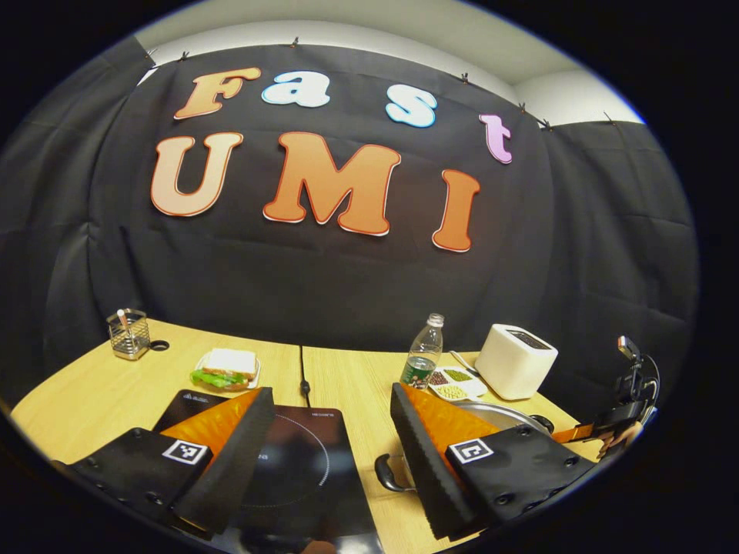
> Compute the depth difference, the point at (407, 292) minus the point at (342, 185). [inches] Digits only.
5
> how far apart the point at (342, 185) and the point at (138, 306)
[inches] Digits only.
32
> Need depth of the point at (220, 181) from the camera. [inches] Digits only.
21
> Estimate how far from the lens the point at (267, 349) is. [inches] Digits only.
22
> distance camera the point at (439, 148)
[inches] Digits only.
26
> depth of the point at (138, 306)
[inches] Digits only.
22
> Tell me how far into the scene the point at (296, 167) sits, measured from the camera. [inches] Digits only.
22
